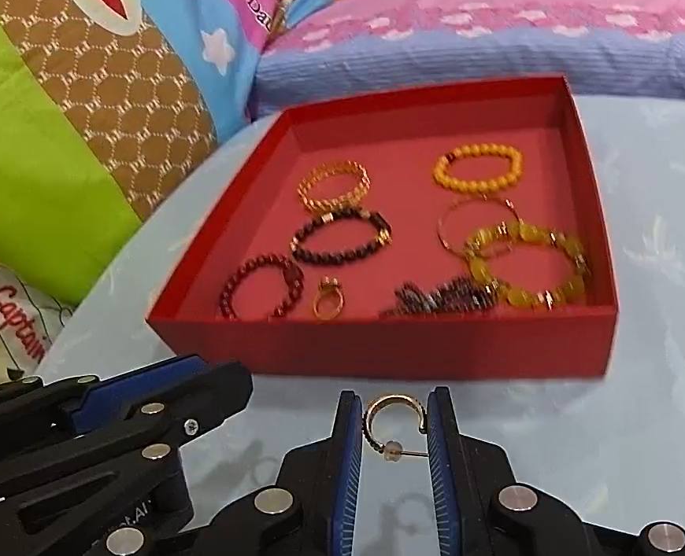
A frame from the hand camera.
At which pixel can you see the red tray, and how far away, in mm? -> (x=433, y=364), 221 mm
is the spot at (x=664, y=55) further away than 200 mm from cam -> yes
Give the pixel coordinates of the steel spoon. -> The camera can't see the steel spoon from here.
